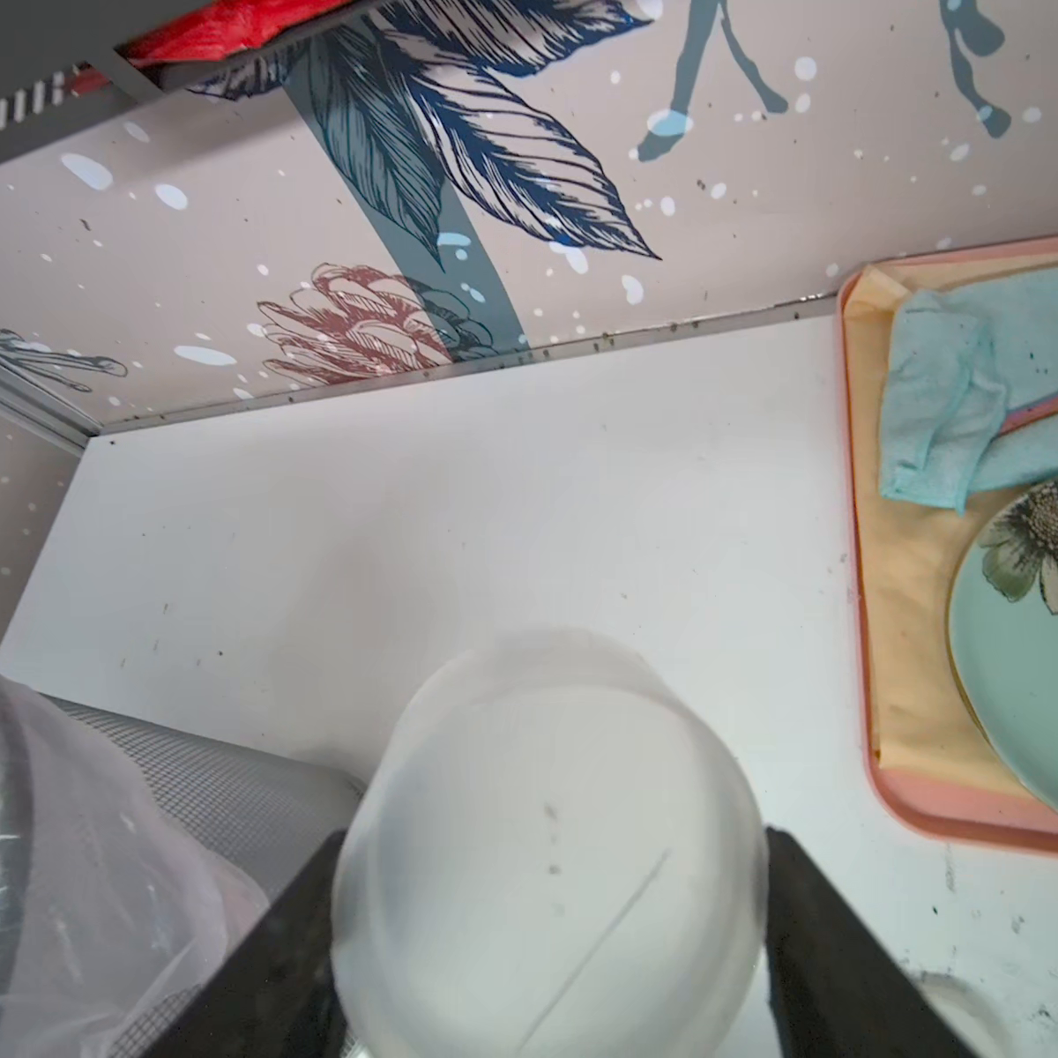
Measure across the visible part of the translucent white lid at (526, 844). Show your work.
Actual span ≈ 6.1 cm
Edge pixels: (343, 844), (766, 844)
Apparent span = 766 − 343 = 423 px
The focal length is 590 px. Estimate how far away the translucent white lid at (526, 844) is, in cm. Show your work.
Depth = focal length × actual span / apparent span = 590 × 6.1 / 423 = 8.5 cm
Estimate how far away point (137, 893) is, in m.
0.206
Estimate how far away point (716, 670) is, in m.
0.396
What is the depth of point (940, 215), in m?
0.442
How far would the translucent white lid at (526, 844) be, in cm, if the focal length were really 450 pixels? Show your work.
Depth = focal length × actual span / apparent span = 450 × 6.1 / 423 = 6.5 cm
